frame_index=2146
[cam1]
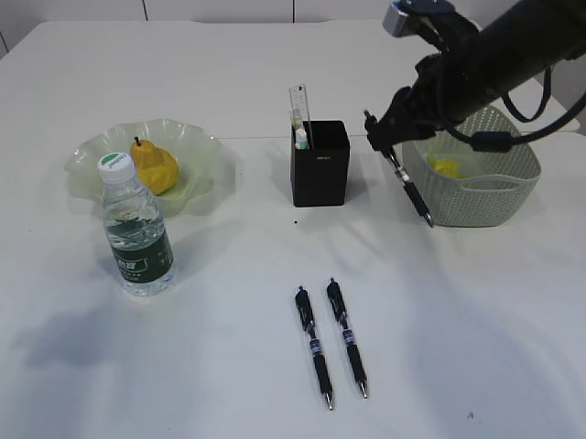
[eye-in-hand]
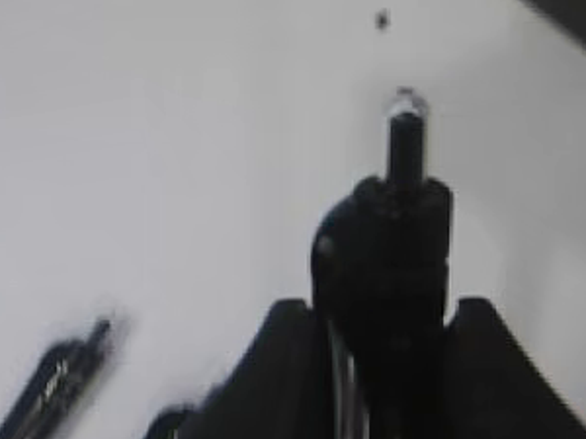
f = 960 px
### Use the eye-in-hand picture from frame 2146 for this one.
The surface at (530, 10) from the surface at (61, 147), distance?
About 155 mm apart.

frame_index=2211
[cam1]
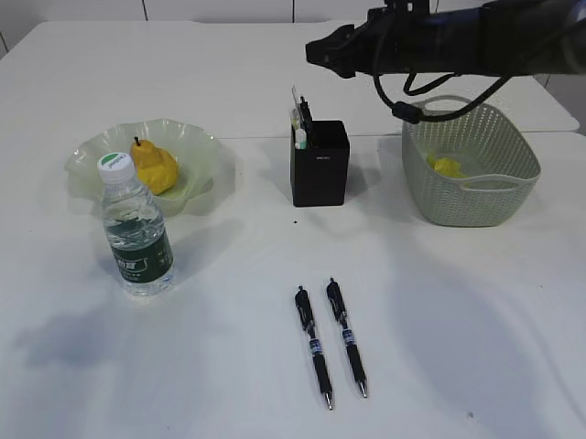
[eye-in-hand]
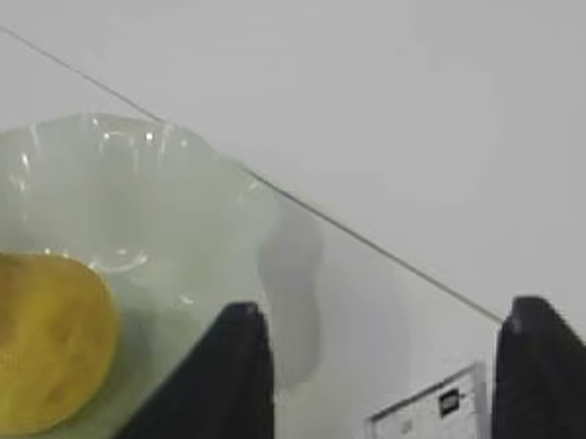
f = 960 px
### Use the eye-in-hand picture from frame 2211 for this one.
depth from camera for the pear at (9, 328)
373 mm or so.

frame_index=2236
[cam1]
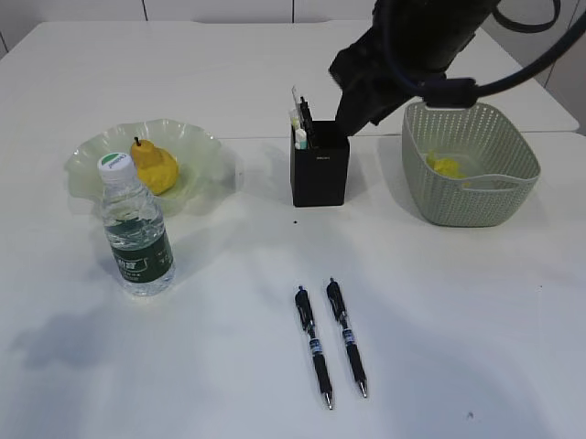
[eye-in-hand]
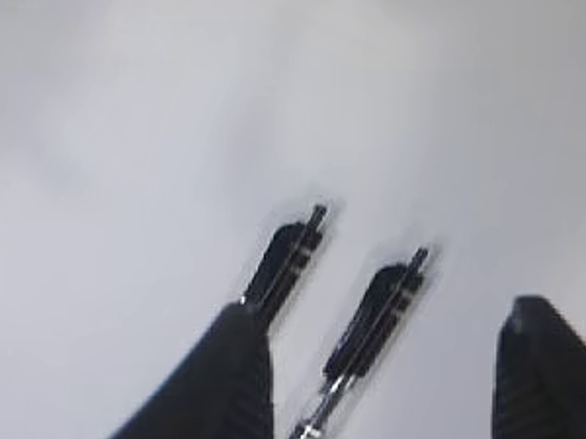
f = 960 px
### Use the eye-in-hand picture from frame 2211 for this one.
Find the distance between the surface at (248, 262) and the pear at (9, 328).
approx 91 mm

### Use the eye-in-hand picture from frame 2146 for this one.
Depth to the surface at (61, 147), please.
Somewhere near 317 mm.

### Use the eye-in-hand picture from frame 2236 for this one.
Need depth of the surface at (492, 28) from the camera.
347 mm, roughly.

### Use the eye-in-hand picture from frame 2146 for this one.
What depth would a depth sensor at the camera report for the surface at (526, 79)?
Approximately 282 mm.

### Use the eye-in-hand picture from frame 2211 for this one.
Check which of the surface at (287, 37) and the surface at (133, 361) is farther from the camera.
That's the surface at (287, 37).

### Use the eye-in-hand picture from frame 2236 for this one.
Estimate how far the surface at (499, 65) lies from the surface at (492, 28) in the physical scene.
Straight line: 14 mm.

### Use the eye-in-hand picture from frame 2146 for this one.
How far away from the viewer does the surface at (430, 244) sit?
About 105 mm.

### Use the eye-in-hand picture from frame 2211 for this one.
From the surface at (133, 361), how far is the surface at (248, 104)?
Approximately 180 mm.

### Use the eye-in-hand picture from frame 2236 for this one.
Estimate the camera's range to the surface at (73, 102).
374 mm or so.

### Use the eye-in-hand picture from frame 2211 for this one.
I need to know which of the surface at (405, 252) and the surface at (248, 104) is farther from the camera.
My answer is the surface at (248, 104).

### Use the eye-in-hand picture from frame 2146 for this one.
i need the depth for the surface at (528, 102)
That's 281 mm.

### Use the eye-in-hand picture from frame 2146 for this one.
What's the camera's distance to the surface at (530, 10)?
The camera is 284 mm from the surface at (530, 10).

